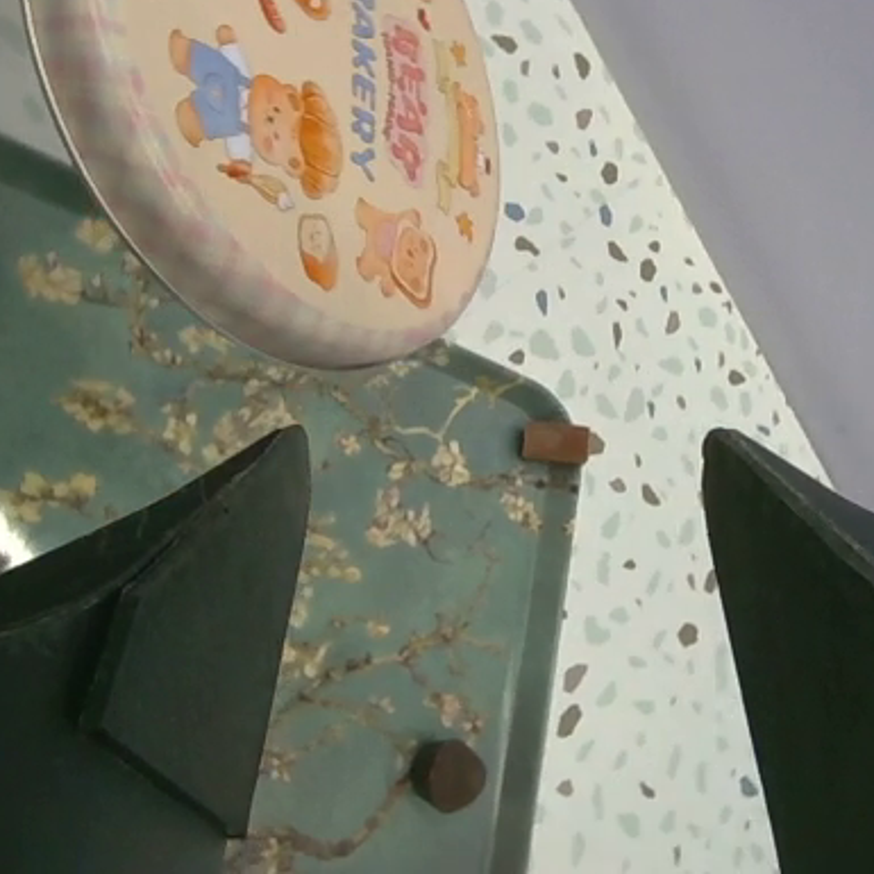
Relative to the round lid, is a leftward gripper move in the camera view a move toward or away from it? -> Toward
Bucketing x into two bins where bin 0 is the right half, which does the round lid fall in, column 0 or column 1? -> Column 1
